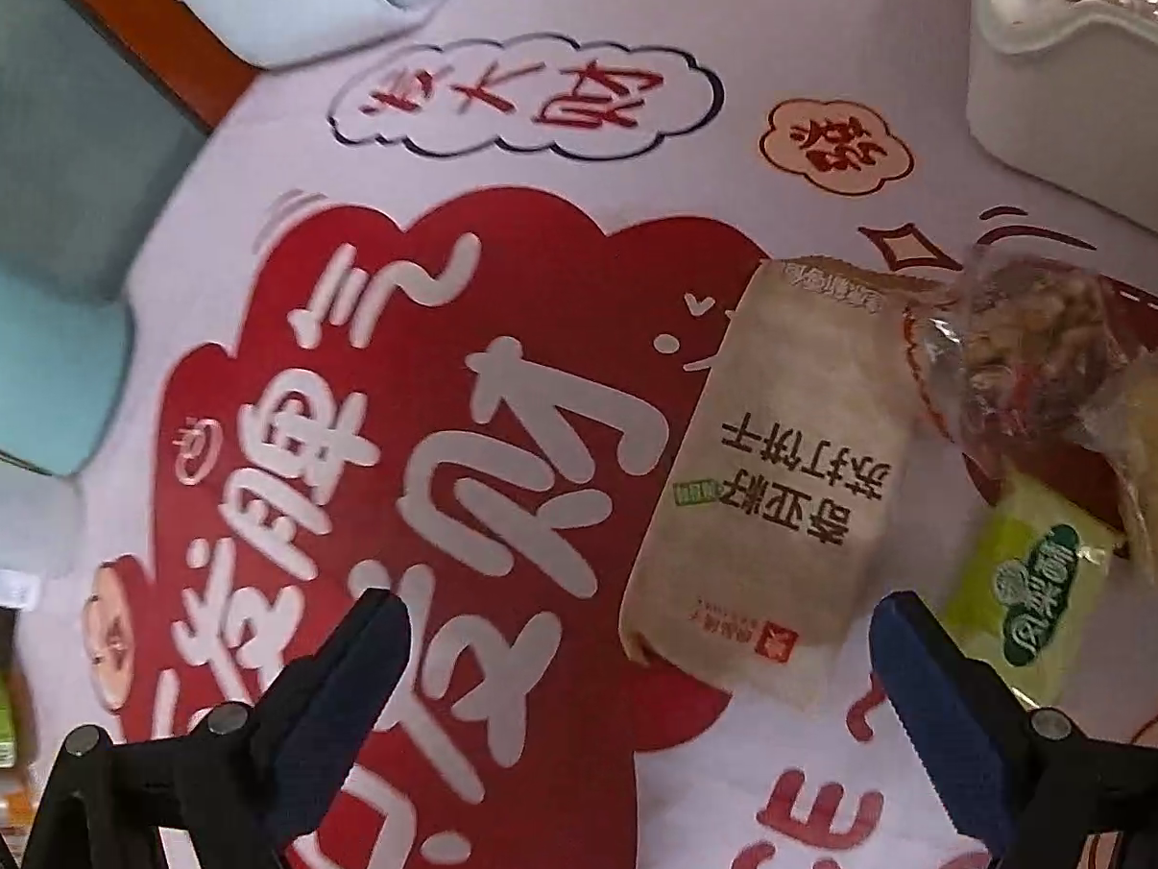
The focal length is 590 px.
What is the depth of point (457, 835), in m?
0.15
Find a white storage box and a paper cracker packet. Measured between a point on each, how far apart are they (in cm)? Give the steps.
White storage box: pixel (1054, 123), depth ~ 13.4 cm
Paper cracker packet: pixel (766, 535), depth ~ 14.1 cm
Gap in the image plane ~ 16.3 cm
Depth gap = 14.1 - 13.4 = 0.7 cm
Distance = sqrt(gap in the image plane**2 + depth gap**2) = sqrt(16.3**2 + 0.7**2) = 16.3 cm
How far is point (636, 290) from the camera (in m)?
0.19
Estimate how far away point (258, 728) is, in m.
0.07
